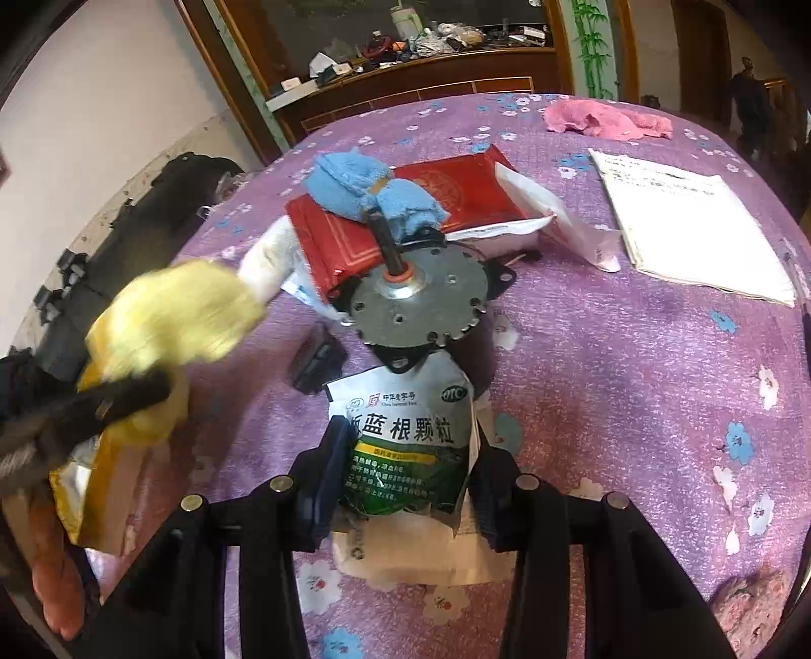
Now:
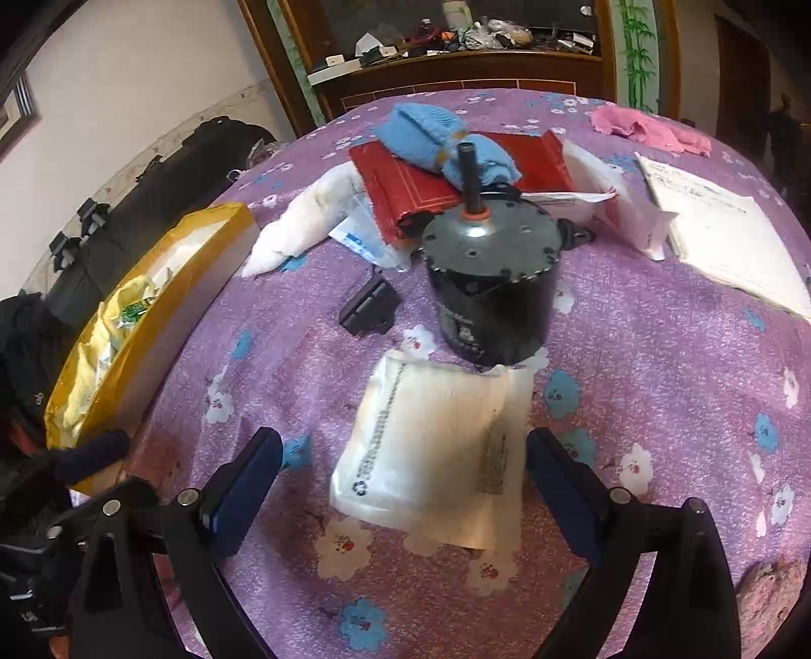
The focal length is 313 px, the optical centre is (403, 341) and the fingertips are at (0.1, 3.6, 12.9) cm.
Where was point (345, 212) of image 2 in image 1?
[292, 266]
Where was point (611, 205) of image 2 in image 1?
[554, 225]
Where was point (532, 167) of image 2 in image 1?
[472, 192]
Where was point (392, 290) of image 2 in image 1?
[339, 346]
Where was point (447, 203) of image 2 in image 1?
[378, 254]
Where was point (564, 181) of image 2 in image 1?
[509, 199]
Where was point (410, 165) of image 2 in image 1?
[340, 218]
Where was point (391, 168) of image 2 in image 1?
[323, 222]
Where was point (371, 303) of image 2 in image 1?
[318, 364]
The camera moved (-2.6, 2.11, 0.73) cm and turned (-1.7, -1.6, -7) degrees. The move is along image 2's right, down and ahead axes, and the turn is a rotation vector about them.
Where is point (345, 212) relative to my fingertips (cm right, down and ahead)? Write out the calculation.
In image 1: (292, 266)
Lens distortion: too large to triangulate
Depth by eye ≈ 21.8 cm
Right of the camera ≈ -4.4 cm
Down from the camera ≈ -9.7 cm
From the fingertips = (right, down, depth) - fingertips = (-4.4, -9.7, 21.8) - (0.1, 3.6, 12.9) = (-4.5, -13.3, 8.9) cm
Between the fingers? no
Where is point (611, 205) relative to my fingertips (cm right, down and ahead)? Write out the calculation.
In image 1: (554, 225)
Lens distortion: too large to triangulate
Depth by eye ≈ 13.5 cm
Right of the camera ≈ 11.7 cm
Down from the camera ≈ -7.7 cm
From the fingertips = (right, down, depth) - fingertips = (11.7, -7.7, 13.5) - (0.1, 3.6, 12.9) = (11.6, -11.3, 0.6) cm
Between the fingers? no
